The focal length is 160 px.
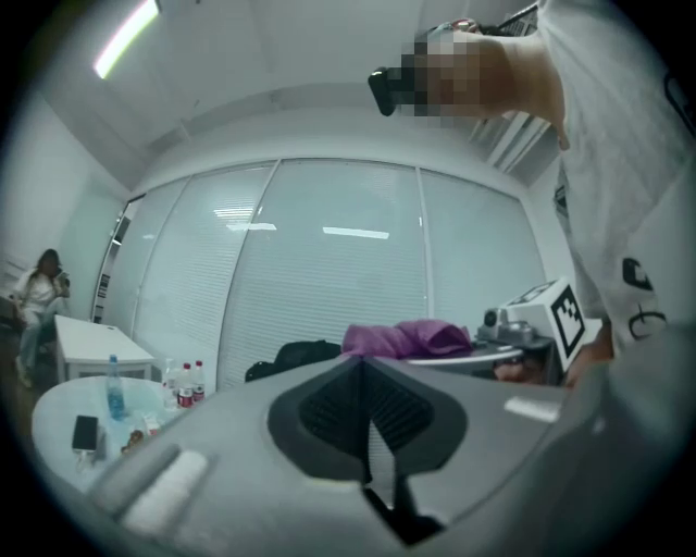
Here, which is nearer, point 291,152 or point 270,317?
point 270,317

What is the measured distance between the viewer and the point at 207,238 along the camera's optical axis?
942 mm

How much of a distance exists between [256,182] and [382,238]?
1097mm

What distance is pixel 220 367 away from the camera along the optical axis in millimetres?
708

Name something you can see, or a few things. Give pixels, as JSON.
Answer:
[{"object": "cloth", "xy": [409, 337]}]

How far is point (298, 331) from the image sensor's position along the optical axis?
2.585 ft

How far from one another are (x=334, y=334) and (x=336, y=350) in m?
0.148

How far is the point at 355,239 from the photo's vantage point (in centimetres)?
94.3

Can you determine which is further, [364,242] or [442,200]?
[442,200]

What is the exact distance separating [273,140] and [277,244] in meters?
1.225

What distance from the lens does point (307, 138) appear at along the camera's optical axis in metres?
1.235

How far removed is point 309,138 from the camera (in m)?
1.233

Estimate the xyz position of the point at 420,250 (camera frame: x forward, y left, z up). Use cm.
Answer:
(93.0, -40.2, 15.2)

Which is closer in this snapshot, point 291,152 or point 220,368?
point 220,368

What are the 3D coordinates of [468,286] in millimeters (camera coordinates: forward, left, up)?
(860, -689, -63)

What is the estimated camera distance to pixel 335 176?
1094mm

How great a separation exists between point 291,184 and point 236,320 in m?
0.991

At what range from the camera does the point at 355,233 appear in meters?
0.956
